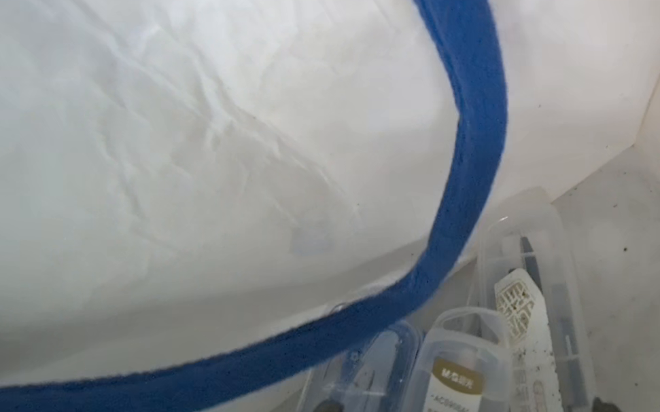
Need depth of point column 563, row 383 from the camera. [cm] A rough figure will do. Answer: 18 cm.
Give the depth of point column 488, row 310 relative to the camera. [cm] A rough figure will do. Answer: 20 cm.
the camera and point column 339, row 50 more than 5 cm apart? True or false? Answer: True.
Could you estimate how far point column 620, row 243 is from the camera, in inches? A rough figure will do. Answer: 8 in.
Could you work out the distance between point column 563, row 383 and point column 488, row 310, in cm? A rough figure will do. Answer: 4 cm.
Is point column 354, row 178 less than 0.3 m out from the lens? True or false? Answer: True.
